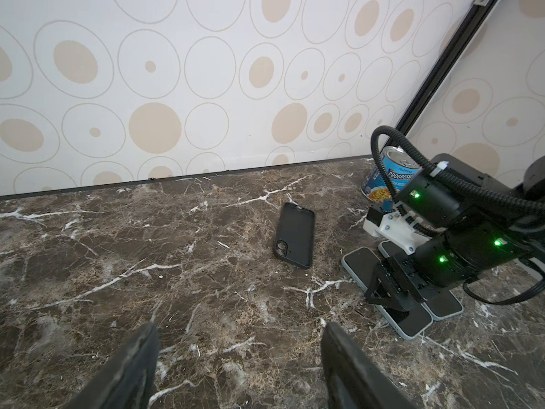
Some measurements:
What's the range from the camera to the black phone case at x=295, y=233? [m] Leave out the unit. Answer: 0.465
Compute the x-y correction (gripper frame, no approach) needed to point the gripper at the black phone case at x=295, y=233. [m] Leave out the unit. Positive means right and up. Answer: (0.119, -0.170)
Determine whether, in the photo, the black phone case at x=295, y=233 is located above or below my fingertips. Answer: above
